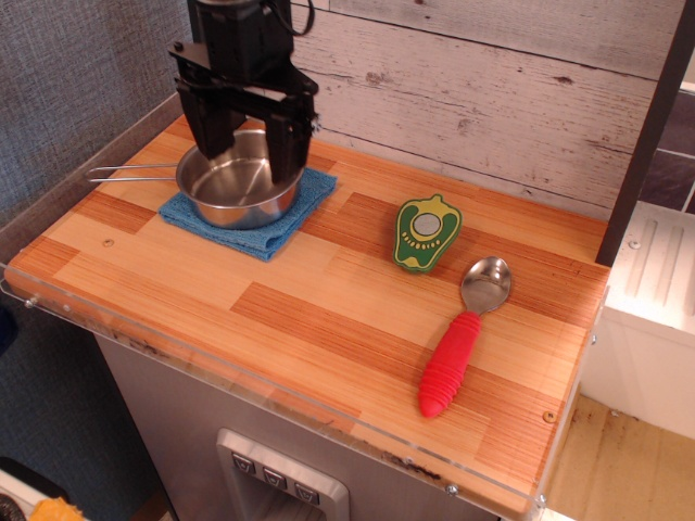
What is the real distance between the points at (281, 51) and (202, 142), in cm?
7.9
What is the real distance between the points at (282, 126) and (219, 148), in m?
0.079
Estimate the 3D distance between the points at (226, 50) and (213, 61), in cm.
1.4
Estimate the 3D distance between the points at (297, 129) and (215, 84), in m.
0.064
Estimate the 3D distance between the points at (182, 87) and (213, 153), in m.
0.048
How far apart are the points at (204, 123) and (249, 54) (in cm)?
6.7
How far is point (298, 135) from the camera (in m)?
0.375
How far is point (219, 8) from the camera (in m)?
0.329
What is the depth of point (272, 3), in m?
0.353
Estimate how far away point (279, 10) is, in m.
0.361
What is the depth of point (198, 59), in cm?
38.0
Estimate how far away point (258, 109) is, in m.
0.378
